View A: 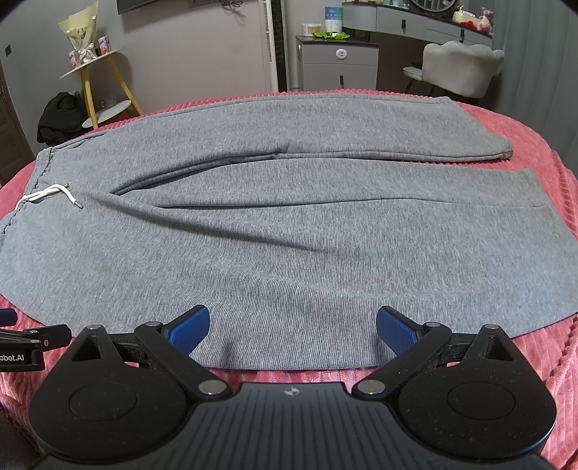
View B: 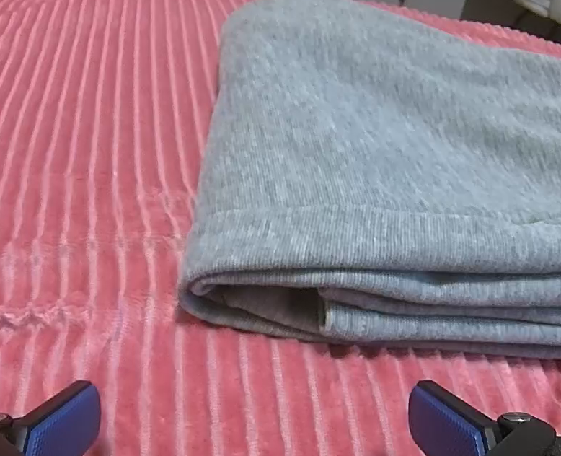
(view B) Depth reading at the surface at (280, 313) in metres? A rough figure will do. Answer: 0.23
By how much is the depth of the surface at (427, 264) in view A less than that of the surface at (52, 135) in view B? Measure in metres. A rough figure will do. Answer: 0.12
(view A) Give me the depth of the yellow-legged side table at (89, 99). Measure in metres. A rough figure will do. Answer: 1.11
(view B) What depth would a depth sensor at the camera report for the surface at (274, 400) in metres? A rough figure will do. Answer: 0.21
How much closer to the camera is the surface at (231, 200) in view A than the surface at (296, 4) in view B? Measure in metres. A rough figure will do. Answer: 0.09
